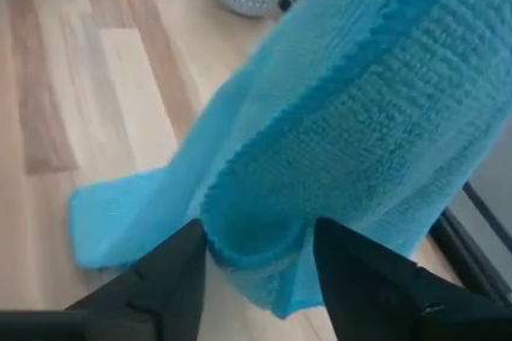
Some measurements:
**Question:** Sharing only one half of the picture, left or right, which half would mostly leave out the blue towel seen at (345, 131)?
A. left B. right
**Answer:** A

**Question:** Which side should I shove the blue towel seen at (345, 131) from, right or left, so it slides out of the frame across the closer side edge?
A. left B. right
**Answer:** A

